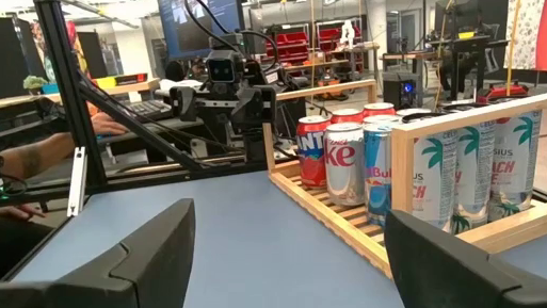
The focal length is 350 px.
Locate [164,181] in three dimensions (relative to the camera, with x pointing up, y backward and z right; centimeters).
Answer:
(-6.1, -75.1, -23.6)

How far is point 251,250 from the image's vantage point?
0.45 m

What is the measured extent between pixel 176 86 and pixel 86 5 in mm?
4649

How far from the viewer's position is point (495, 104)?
37.1 cm

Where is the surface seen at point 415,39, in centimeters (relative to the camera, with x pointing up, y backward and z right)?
(164.7, -512.1, 205.1)

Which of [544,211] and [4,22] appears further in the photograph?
[4,22]

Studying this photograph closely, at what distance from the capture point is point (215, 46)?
646mm

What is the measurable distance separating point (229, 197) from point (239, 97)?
0.612ft

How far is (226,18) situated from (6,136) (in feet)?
2.46

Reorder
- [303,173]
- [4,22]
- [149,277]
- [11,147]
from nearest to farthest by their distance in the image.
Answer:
[149,277], [303,173], [11,147], [4,22]

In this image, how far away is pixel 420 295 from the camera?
3.63 inches

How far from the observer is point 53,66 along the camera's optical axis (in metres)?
0.69

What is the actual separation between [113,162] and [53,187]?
0.35m

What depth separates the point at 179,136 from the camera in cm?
115.0

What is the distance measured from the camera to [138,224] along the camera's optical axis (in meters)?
0.56

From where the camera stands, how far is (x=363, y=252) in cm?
41.1

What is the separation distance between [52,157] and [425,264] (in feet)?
3.10

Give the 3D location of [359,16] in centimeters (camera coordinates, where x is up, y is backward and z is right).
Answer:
(196.8, -507.5, 123.6)

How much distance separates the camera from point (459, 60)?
4592 mm

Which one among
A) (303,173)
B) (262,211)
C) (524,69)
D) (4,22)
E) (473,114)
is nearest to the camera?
(473,114)

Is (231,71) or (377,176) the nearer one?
(377,176)

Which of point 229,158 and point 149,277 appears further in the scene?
point 229,158

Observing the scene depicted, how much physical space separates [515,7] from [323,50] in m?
2.62
